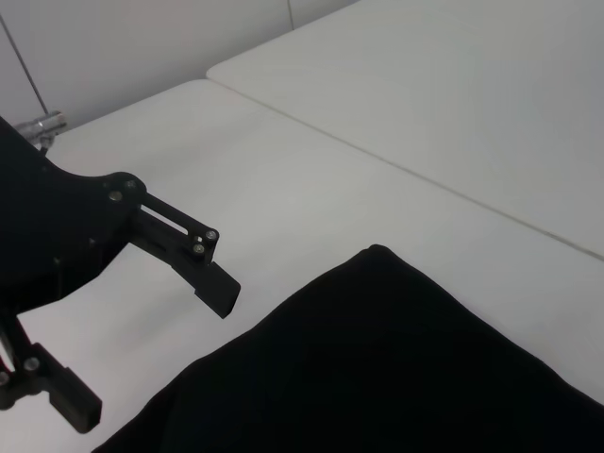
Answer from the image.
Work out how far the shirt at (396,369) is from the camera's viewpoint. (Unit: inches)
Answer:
Somewhere near 13.7 in.
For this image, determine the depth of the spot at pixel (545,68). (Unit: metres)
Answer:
Roughly 0.639 m from the viewpoint.
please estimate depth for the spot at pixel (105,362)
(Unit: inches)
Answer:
Depth: 15.9 in.
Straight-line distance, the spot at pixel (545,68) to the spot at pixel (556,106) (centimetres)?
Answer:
Best guess: 9.0 cm.
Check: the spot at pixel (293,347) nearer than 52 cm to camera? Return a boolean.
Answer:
True
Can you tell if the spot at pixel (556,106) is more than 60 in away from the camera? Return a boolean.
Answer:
False
